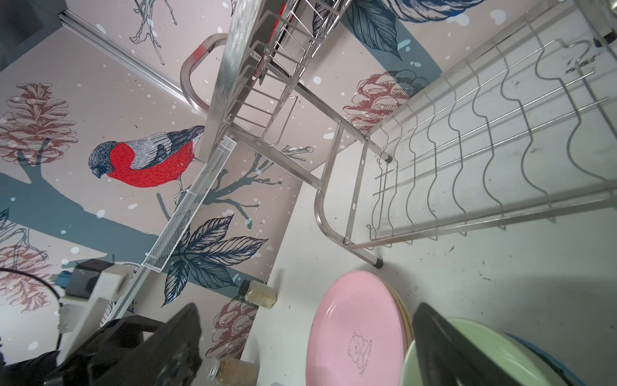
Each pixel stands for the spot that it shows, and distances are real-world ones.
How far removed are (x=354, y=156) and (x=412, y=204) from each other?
299mm

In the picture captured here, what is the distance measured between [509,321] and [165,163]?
2.984ft

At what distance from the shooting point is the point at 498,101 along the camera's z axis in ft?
1.095

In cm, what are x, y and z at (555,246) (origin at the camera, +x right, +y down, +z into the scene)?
(24.2, 5.1, 21.1)

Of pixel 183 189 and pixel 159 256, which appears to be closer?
pixel 159 256

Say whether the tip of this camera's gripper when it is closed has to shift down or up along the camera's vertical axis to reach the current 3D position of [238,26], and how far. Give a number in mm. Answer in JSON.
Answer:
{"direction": "up", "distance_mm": 141}

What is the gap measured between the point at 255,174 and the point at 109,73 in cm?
57.9

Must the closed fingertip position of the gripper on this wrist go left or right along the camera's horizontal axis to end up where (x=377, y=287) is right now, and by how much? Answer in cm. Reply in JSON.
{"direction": "right", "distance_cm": 10.2}

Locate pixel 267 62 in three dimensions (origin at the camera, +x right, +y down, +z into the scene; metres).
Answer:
(-0.072, -0.215, 0.390)

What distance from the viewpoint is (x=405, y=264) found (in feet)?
1.114

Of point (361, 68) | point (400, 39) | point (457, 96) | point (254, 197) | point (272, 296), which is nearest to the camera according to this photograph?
point (457, 96)

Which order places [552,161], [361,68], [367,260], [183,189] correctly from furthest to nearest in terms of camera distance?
[183,189]
[361,68]
[367,260]
[552,161]

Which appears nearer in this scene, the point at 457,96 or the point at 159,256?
the point at 457,96

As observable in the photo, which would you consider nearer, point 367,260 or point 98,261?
point 98,261

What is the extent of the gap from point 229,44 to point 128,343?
1.125 feet

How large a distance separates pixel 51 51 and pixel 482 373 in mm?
1134

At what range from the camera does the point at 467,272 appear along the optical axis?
264mm

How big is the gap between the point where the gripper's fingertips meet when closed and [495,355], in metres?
0.149

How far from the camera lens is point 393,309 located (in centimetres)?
28.1

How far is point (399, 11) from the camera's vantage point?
1.443ft

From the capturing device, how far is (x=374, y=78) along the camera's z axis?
56.2 cm

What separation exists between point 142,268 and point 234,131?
0.576 m

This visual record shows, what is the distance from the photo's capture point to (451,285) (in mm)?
271

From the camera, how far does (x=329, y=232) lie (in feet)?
1.135

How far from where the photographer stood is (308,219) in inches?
28.40

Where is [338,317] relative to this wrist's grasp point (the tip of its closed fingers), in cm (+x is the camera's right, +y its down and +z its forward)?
(5.5, 15.4, 27.7)

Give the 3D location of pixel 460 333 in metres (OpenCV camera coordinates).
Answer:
(0.053, 0.047, 0.075)
